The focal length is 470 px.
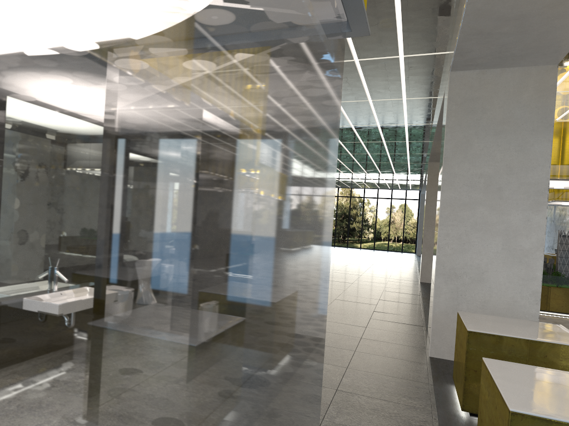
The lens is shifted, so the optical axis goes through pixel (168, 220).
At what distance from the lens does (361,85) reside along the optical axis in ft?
39.2

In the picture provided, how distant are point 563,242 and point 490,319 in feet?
43.6

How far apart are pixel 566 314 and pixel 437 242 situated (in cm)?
966

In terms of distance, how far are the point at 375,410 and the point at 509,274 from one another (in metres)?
4.29

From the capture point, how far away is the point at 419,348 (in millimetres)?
9475

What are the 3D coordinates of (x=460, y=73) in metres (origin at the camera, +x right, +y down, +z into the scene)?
(5.40, -2.72, 8.77)

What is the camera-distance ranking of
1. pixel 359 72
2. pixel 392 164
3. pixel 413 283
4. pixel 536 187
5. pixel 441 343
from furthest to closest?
1. pixel 392 164
2. pixel 413 283
3. pixel 359 72
4. pixel 441 343
5. pixel 536 187

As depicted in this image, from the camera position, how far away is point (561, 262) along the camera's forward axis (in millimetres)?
16460

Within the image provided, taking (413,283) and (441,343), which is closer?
(441,343)

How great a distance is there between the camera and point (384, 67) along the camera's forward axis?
10484 mm

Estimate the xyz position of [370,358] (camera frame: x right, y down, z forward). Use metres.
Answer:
(3.61, 2.50, 8.54)

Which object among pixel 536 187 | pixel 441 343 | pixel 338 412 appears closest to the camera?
pixel 338 412

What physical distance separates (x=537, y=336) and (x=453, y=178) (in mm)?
3740

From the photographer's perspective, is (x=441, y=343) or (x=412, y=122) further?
(x=412, y=122)

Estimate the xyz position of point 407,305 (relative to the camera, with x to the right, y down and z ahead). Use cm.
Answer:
(732, 263, 1462)

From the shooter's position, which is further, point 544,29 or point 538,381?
point 544,29

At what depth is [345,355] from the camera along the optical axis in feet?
28.3

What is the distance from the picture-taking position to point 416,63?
1007 centimetres

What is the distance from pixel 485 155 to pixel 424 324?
5095 millimetres

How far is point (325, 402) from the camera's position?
20.7 feet

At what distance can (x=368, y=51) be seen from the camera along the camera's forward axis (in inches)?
377

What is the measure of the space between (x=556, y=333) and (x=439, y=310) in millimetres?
2695

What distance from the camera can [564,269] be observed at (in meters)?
16.4
